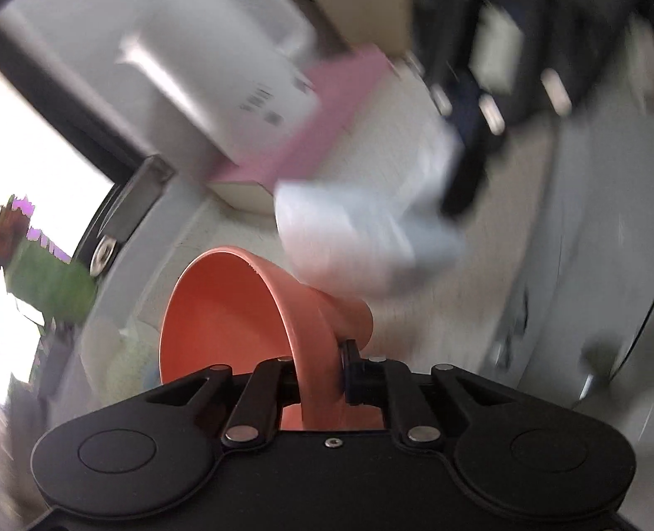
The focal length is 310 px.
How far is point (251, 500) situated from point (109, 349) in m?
0.39

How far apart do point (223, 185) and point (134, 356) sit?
24.4 cm

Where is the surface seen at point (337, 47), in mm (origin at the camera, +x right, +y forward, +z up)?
(16, 474, 406)

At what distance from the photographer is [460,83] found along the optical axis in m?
0.09

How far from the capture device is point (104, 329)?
30.6cm

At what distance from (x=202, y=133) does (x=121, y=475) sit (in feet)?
1.49

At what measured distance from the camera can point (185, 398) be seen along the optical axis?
78 millimetres

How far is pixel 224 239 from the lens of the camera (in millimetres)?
414

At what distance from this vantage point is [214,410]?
7.4 centimetres

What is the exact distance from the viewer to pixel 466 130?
0.296 feet

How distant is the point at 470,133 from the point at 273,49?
11.35 inches

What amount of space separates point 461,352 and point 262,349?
12.6cm

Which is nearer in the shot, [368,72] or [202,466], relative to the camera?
[202,466]

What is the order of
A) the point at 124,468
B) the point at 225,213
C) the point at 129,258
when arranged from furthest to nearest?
1. the point at 225,213
2. the point at 129,258
3. the point at 124,468

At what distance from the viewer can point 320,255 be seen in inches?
4.22

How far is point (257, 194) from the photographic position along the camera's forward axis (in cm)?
33.5

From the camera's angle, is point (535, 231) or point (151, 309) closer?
point (535, 231)

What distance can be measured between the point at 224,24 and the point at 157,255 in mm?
319

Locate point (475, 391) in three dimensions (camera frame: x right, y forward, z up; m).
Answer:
(0.042, 0.075, -0.035)

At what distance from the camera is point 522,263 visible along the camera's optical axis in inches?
6.82

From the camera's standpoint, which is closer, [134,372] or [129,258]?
[134,372]

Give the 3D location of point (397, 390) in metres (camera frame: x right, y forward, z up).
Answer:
(0.019, 0.079, -0.034)

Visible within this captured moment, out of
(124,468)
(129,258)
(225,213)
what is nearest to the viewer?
(124,468)
